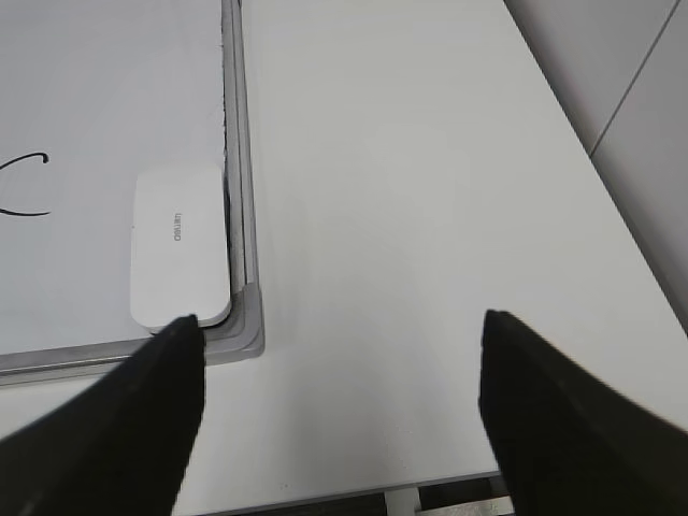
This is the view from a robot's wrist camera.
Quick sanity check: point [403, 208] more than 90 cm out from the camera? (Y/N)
N
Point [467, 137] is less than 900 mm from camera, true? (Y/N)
Y
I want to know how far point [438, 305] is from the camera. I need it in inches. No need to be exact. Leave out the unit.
15
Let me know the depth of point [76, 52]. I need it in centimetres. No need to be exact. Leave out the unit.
51
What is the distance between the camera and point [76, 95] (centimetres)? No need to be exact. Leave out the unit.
47
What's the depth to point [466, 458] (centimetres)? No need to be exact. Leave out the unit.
31
